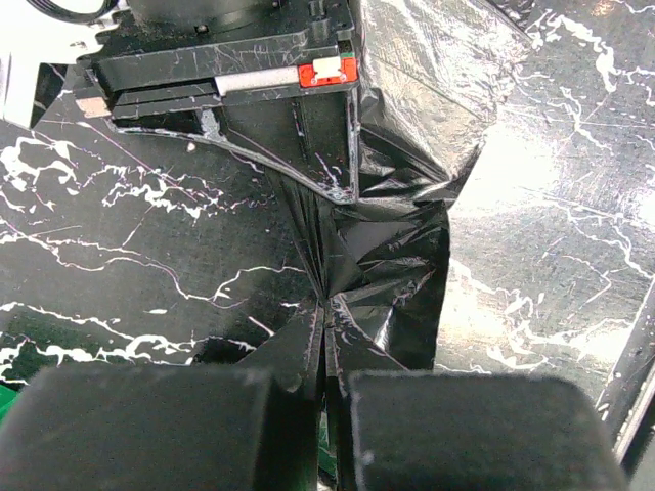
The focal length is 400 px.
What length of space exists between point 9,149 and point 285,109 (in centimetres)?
17.6

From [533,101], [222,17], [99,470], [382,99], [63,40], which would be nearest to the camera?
[99,470]

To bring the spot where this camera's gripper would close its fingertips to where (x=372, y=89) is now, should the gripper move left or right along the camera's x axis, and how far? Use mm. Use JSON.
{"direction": "right", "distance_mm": 22}

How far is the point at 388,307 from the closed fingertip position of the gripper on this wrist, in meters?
0.09

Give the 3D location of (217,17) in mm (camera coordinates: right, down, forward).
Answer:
(-36, -75, 129)

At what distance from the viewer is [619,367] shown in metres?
0.26

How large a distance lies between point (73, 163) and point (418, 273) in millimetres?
207

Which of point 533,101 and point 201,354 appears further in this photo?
point 201,354

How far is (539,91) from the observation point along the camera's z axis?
219mm

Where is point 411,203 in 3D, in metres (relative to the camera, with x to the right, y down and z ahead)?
(0.044, -0.025, 0.213)

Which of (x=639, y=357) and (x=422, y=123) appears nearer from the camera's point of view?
(x=422, y=123)

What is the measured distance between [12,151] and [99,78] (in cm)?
14.4

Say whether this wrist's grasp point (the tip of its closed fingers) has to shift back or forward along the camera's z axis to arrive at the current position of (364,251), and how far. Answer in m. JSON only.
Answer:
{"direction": "forward", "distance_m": 0.067}

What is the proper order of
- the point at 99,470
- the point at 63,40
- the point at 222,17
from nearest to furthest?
the point at 99,470 → the point at 222,17 → the point at 63,40

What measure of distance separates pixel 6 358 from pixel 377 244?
247 millimetres

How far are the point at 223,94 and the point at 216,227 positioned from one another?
0.11m

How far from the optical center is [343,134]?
17.2cm

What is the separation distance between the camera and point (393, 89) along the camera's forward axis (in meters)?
0.19

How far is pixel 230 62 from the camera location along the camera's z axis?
13.1cm

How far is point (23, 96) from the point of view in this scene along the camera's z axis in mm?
163

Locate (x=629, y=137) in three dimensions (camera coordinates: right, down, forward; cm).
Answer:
(17.1, -6.4, 22.5)

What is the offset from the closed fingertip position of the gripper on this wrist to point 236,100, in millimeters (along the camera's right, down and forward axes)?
(-31, -73, -6)

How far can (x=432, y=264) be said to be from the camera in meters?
0.22

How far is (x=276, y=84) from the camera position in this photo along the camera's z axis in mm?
140

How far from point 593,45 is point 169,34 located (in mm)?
217

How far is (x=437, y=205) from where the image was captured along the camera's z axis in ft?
0.70

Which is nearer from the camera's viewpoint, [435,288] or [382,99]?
[382,99]
